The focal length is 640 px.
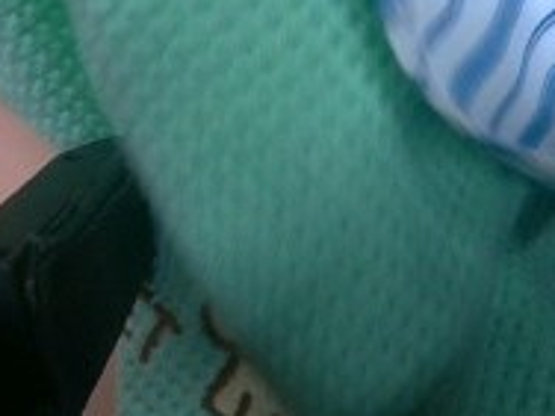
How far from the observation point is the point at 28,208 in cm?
8.3

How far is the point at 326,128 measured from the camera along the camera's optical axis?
82mm

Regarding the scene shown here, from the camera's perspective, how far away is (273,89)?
0.082 meters

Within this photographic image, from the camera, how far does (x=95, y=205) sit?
8.7 centimetres

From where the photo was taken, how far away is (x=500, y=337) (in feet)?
0.275

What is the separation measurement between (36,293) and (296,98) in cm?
3.8

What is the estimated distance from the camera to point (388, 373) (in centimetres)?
8.4

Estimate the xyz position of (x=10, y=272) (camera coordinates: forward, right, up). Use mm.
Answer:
(72, -29, -7)

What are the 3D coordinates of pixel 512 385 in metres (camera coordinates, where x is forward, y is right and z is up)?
(0.080, 0.030, -0.023)

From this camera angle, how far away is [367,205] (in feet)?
0.274

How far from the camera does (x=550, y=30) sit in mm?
93

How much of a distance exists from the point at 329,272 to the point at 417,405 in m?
0.021

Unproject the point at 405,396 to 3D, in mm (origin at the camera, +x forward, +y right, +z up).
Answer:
(84, 17, -25)

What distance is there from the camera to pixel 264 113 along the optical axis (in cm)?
8.2
